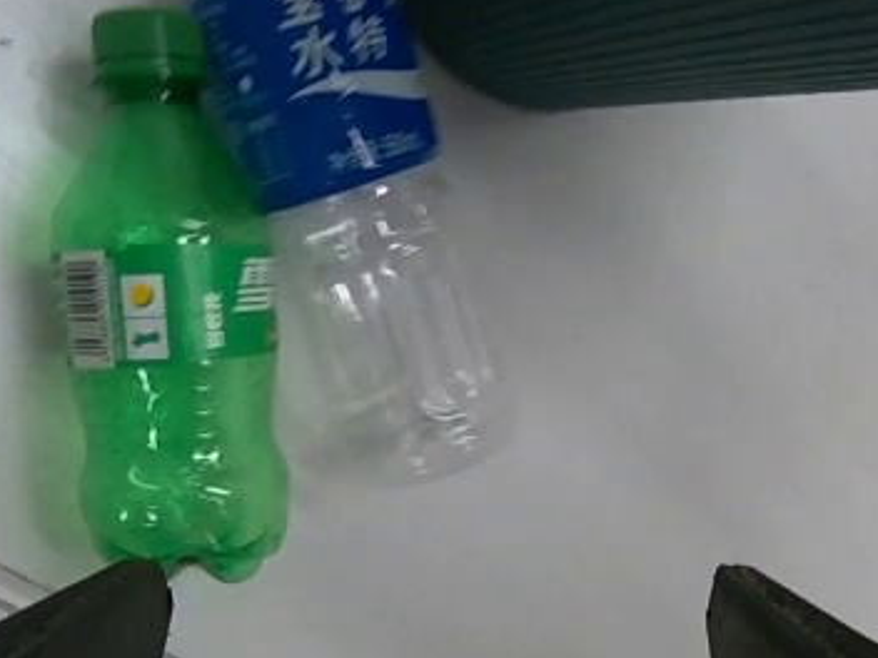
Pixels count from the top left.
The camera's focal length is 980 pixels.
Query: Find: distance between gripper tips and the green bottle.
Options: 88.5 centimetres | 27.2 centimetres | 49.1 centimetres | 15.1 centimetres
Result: 15.1 centimetres
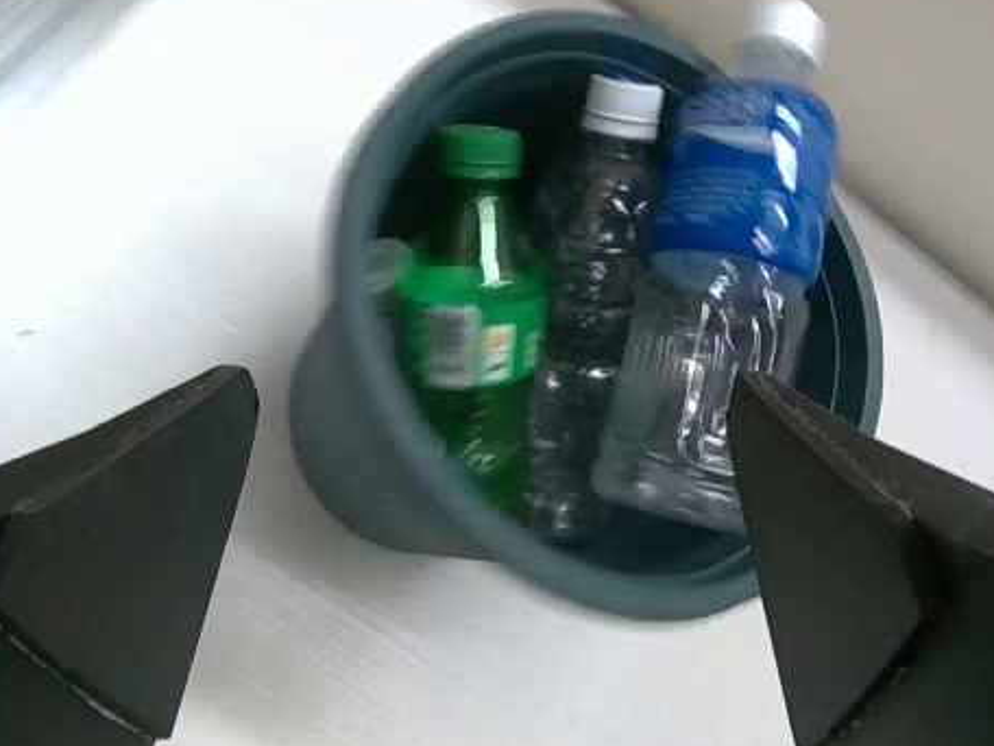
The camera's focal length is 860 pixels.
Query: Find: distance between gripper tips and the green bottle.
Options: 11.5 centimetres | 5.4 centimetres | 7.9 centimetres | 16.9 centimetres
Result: 16.9 centimetres
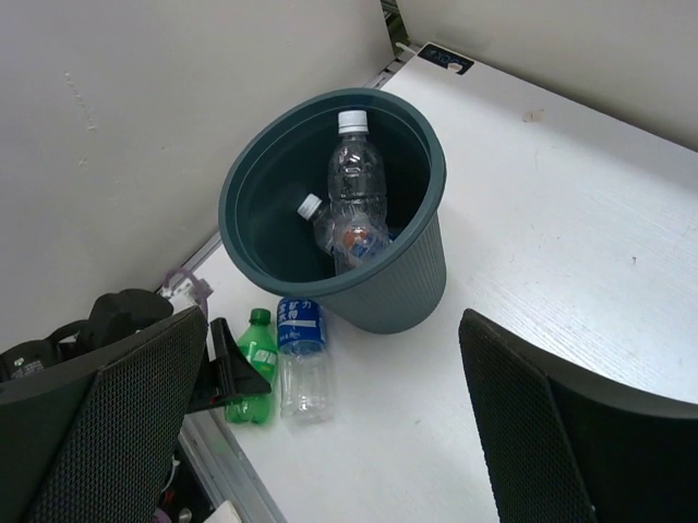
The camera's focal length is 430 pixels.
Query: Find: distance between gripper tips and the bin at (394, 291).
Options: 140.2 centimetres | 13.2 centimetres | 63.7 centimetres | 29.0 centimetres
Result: 29.0 centimetres
